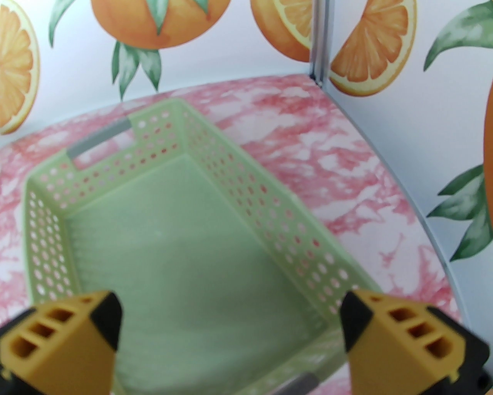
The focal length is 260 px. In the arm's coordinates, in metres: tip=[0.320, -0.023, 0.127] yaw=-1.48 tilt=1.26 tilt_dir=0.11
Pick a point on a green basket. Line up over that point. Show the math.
Green basket: at (50, 216)
Where the gripper would land: (243, 351)
Error right in the picture ≈ -0.214 m
Error up in the picture ≈ 0.112 m
Picture right, in the arm's axes = (cos(yaw), sin(yaw)) = (cos(-1.48), sin(-1.48)) = (0.091, -0.996)
Picture up, in the arm's axes = (-sin(yaw), cos(yaw)) = (0.996, 0.091)
Move = error right · picture right + error up · picture up = -0.214 · (0.091, -0.996) + 0.112 · (0.996, 0.091) = (0.092, 0.223) m
Goal = tip + move = (0.320, -0.023) + (0.092, 0.223) = (0.412, 0.200) m
Length of the move = √(0.092² + 0.223²) = 0.241 m
Lined up already (within 0.02 m)? 0.241 ≥ 0.02, so no
